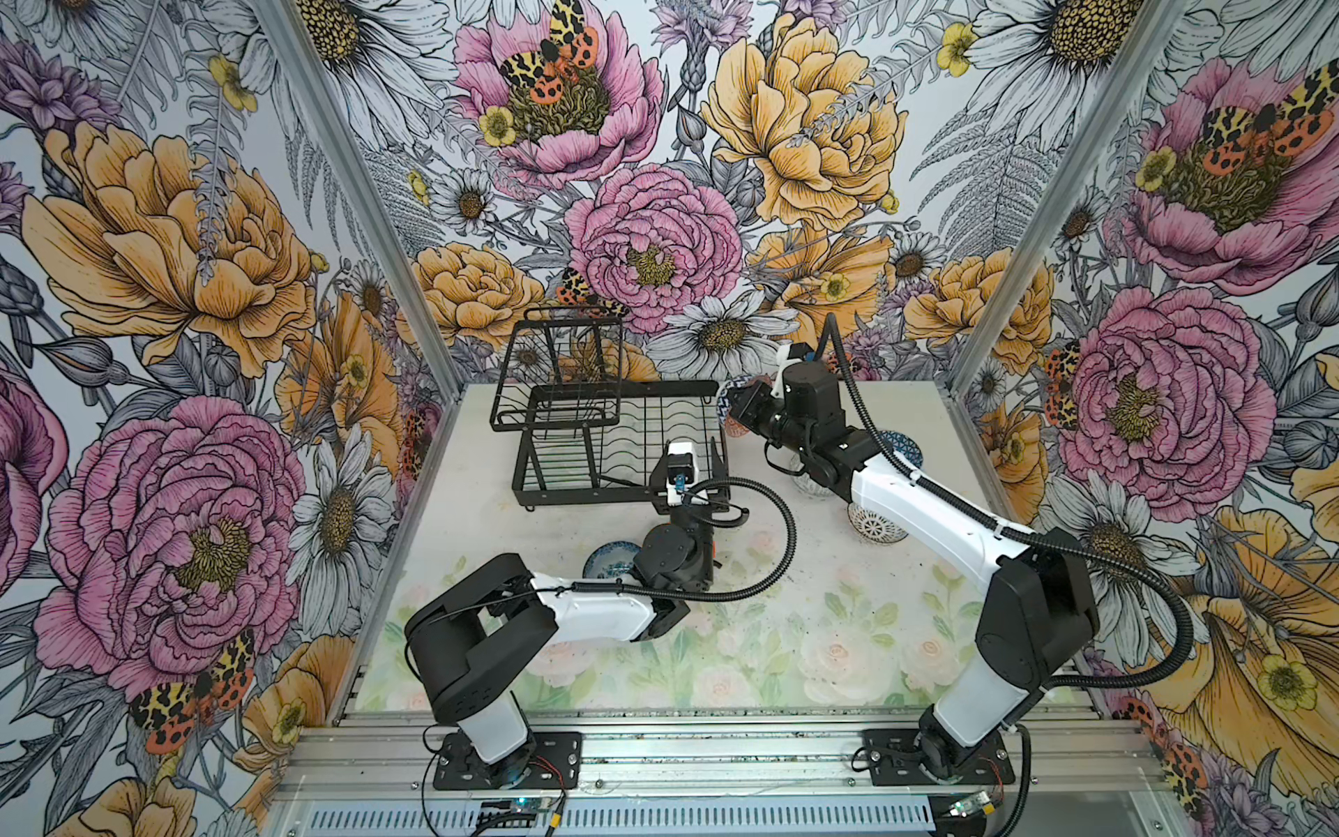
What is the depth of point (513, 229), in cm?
98.1
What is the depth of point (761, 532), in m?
0.991
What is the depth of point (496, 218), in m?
0.967
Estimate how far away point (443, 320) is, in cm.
113.0
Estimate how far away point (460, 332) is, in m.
1.161
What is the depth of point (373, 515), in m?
0.953
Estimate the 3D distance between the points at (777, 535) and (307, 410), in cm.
79.6
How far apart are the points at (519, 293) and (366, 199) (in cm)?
29.6
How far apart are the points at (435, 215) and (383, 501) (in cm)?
53.4
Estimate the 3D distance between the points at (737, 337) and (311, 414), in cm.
79.8
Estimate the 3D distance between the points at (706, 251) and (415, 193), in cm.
52.6
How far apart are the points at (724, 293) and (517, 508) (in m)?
0.591
